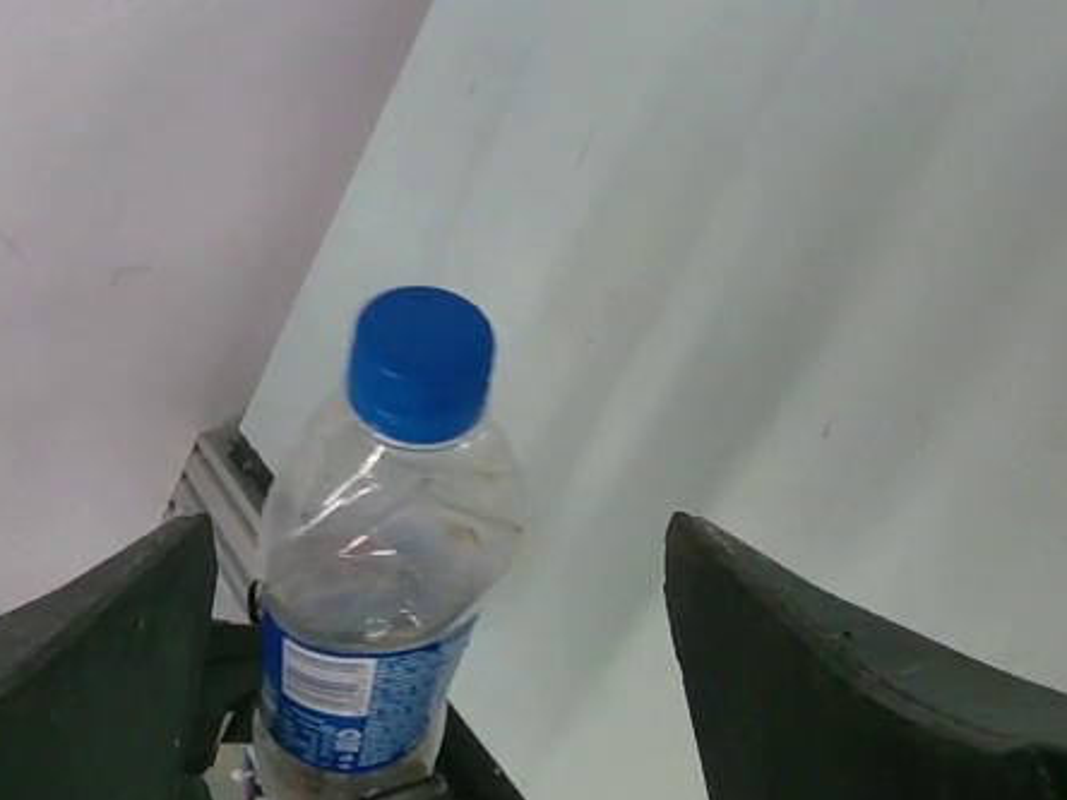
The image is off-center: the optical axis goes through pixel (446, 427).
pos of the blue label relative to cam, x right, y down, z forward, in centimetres (-3.0, 8.2, 27.2)
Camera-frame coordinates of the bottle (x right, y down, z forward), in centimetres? (-1.2, 2.0, 22.2)
